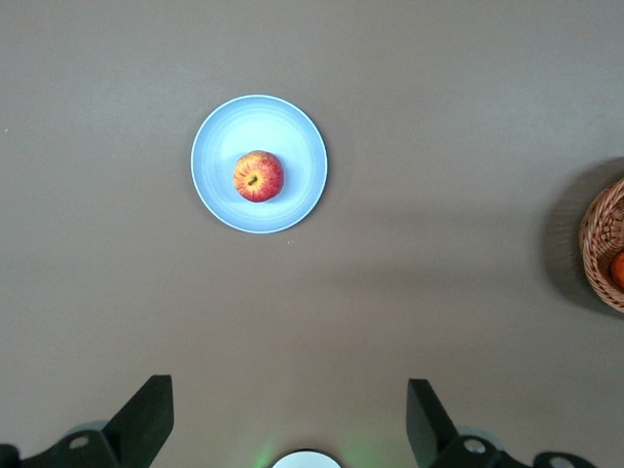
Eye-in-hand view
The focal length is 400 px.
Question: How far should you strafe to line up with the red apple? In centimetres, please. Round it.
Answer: 7 cm to the left

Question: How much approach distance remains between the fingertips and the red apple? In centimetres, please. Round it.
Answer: 40 cm

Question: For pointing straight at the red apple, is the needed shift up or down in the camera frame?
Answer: up

